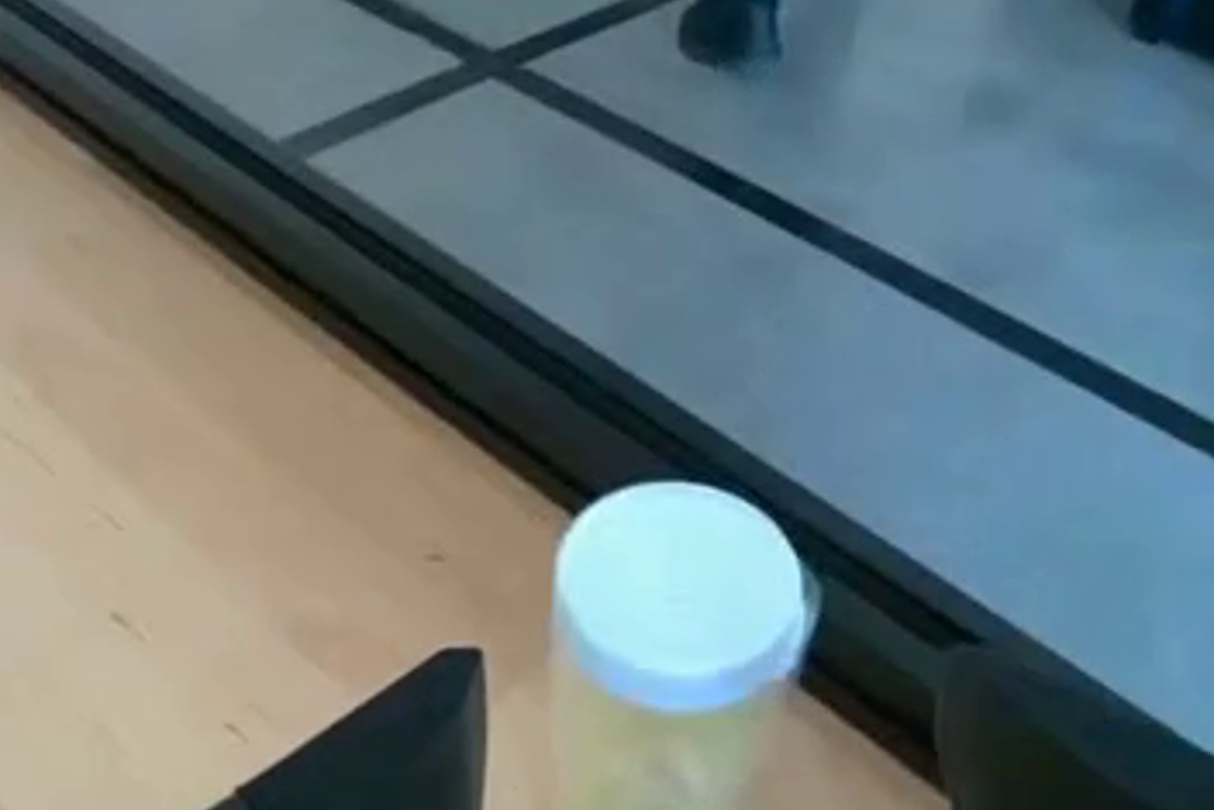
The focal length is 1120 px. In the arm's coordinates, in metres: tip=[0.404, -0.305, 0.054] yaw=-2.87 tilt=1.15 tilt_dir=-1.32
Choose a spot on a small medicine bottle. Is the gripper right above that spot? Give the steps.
Small medicine bottle: pixel (670, 725)
Spot straight below the gripper: (724, 753)
Offset right in the image: about -0.006 m
Offset up in the image: about 0.004 m
Image right, in the arm's axes = (cos(yaw), sin(yaw)) = (cos(-2.87), sin(-2.87)) = (-0.963, -0.268)
Image up, in the arm's axes = (-sin(yaw), cos(yaw)) = (0.268, -0.963)
Move = offset right * image right + offset up * image up = -0.006 * (-0.963, -0.268) + 0.004 * (0.268, -0.963) = (0.007, -0.002) m
Target = tip + move = (0.404, -0.305) + (0.007, -0.002) = (0.411, -0.307) m
Distance to move = sqrt(0.007^2 + (-0.002)^2) = 0.007 m
Lined up (within 0.02 m)? 0.007 < 0.02, so yes
